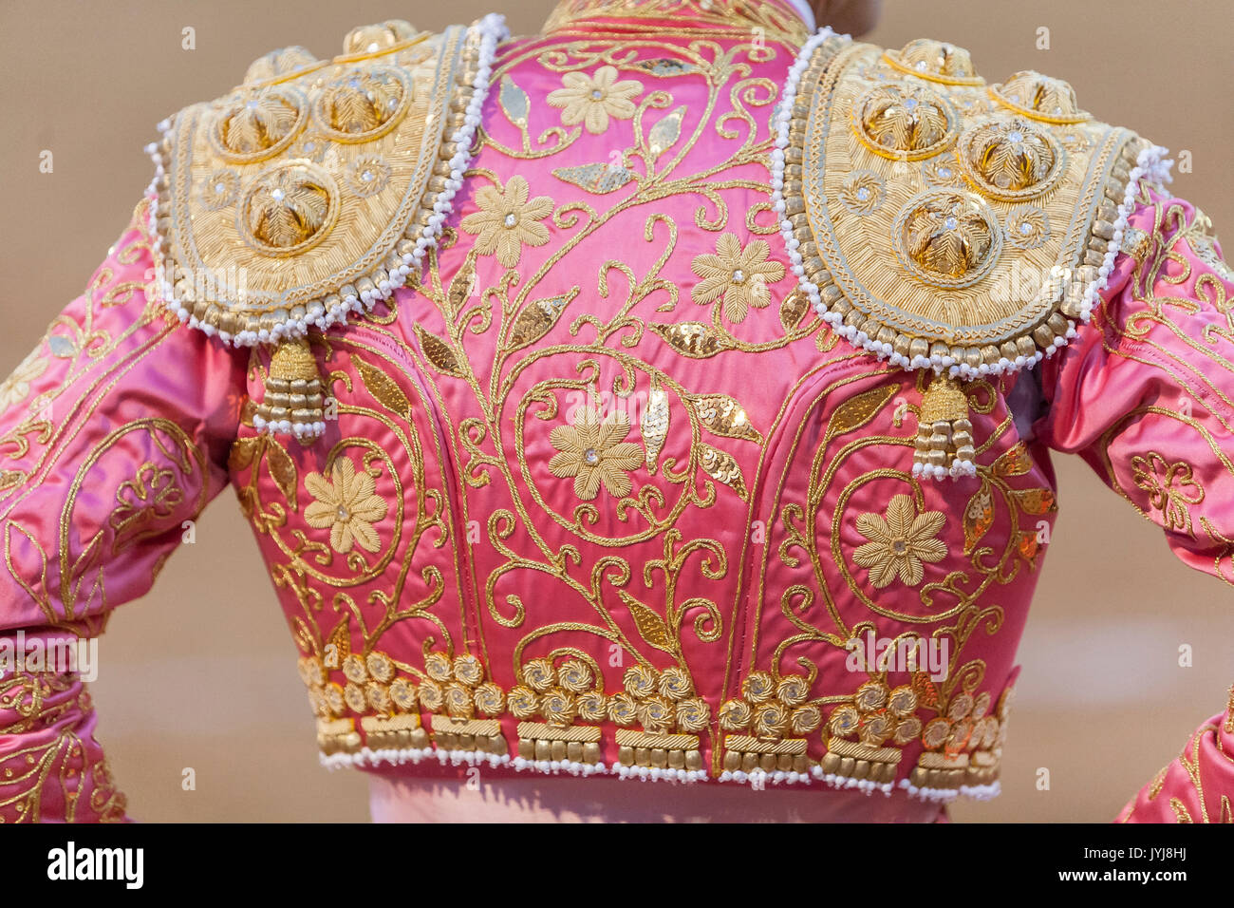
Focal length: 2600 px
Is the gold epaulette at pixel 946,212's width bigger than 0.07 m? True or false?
True

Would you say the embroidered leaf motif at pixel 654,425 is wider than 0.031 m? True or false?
False

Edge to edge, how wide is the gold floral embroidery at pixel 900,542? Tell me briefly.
Best guess: 0.05 m.

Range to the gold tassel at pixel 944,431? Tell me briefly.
Around 1.22 m.

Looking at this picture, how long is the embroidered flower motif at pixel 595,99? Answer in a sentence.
It measures roughly 0.05 m.

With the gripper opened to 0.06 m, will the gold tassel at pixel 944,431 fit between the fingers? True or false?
True

